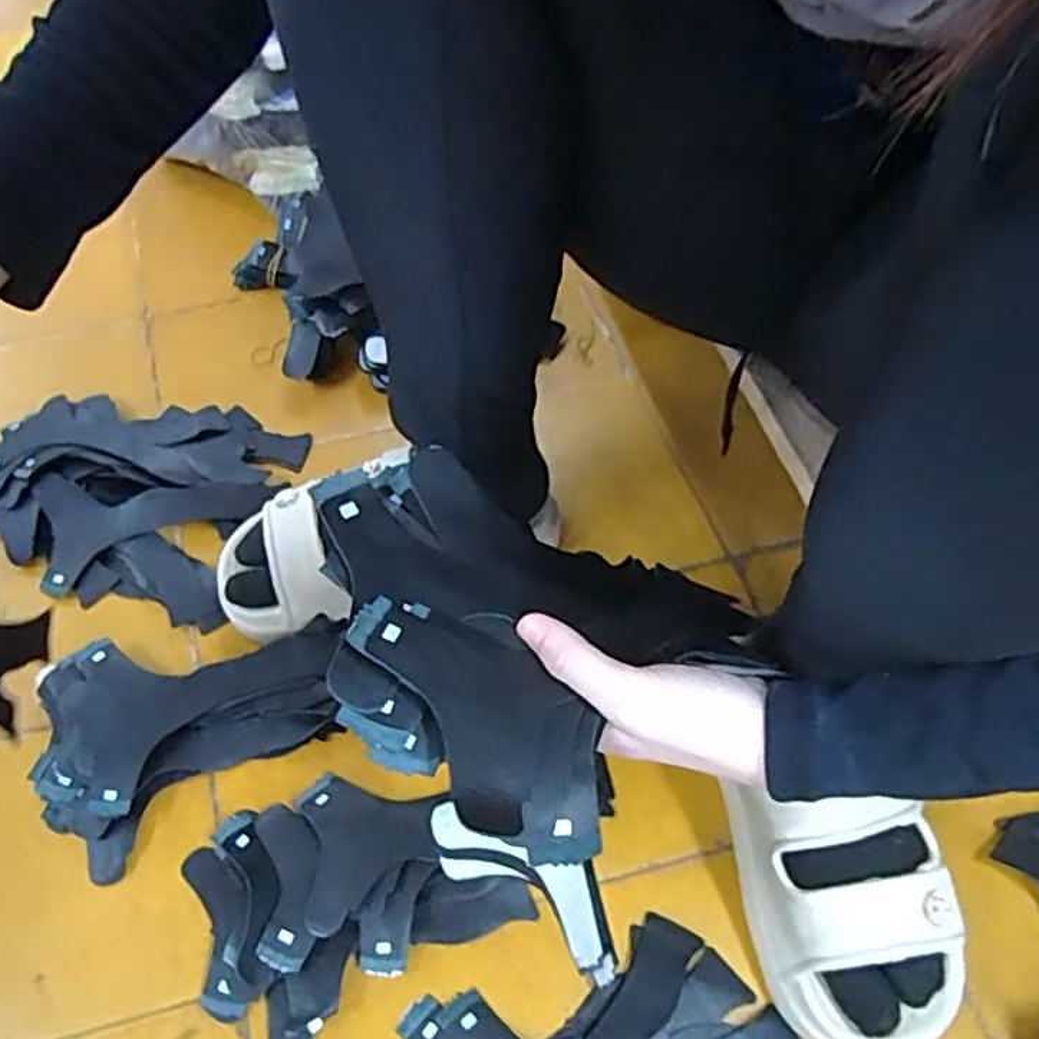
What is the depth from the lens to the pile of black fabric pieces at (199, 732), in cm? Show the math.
Edge pixels: (50, 827), (335, 628)
True span parallel to the image plane ≈ 23.2 cm
Span in pixels = √((335 - 50)² + (827 - 628)²) = 348 px
Focal length ≈ 810 px
Depth = focal length × true span / span in pixels = 810 × 23.2 / 348 = 54.0 cm
